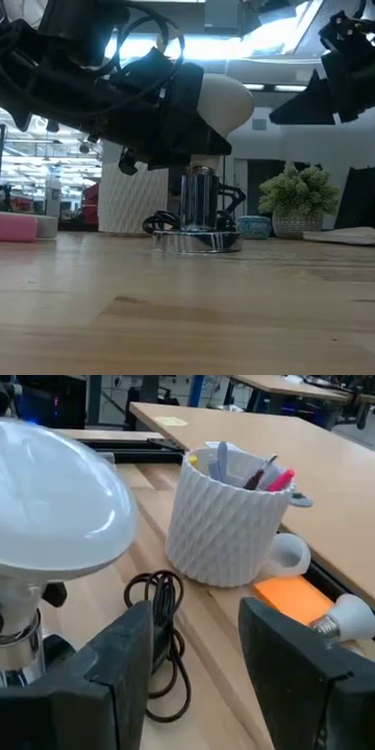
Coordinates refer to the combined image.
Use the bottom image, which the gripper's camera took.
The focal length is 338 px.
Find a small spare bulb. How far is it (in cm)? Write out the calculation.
Location: (347, 623)
Endpoints: (331, 608), (363, 639)
Size in pixels = sqrt((363 - 331)**2 + (639 - 608)**2) = 45 px
Actual size ~ 4.1 cm
Distance = focal length * actual size / size in pixels = 338 * 4.1 / 45 = 30.8 cm
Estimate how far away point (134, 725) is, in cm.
7.7
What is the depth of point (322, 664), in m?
0.063
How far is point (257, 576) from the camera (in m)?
0.407
